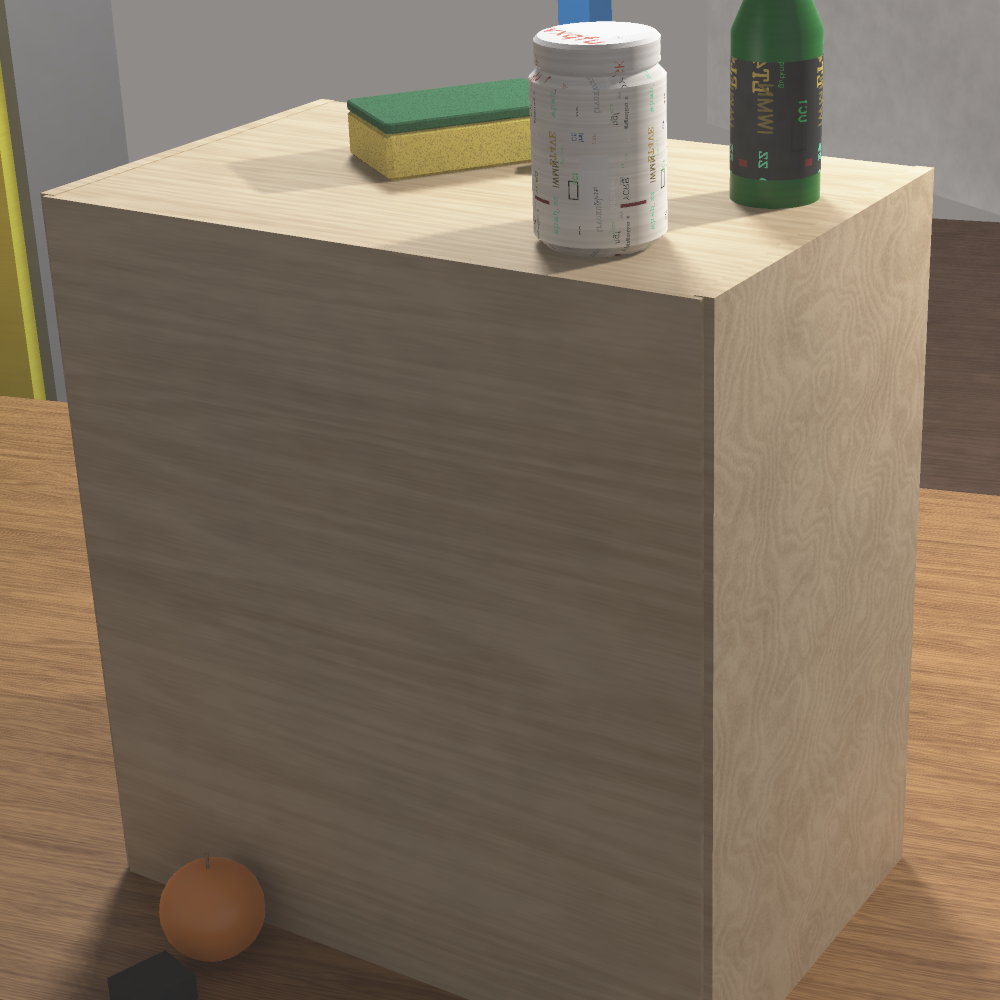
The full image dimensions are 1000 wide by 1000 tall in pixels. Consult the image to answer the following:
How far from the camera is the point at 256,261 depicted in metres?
1.079

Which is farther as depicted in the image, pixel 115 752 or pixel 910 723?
pixel 910 723

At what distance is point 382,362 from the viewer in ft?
3.463

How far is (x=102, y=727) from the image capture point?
1.501 metres

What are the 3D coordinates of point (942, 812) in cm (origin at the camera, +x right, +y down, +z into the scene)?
(29.0, 20.5, 135.4)

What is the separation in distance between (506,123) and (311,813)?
415 mm

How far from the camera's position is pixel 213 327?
1.113 meters

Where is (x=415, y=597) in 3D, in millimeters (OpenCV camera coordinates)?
(-45, 52, 1102)

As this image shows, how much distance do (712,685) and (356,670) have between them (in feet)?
0.740

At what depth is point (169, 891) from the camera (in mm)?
1219

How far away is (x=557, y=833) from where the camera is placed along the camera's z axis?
110.6cm

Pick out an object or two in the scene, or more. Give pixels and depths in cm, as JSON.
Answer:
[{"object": "jar", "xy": [598, 138], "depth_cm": 97.4}]

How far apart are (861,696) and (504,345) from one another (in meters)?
0.335

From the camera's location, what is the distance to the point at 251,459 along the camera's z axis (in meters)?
1.133

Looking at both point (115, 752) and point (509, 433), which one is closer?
point (509, 433)

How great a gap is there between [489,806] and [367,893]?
12.5 centimetres

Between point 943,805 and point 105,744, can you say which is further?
point 105,744

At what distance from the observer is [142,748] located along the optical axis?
1.276 metres
